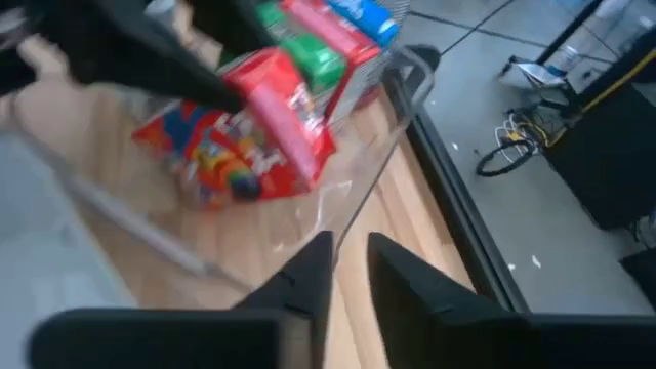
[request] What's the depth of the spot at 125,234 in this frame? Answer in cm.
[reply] 23.2 cm
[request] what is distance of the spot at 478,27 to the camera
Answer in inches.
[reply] 118.3 in
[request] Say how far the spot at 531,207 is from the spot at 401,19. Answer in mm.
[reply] 1811 mm
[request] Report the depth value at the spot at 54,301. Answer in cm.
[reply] 19.5 cm
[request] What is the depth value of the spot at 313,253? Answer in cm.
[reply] 8.5 cm
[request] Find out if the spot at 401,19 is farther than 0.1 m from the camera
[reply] yes
